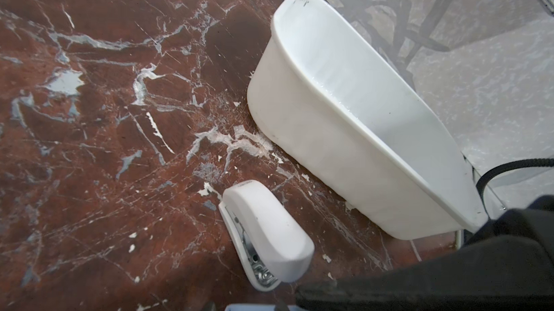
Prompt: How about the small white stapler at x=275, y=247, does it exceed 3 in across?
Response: no

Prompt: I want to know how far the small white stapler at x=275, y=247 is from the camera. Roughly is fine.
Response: Approximately 11 cm.

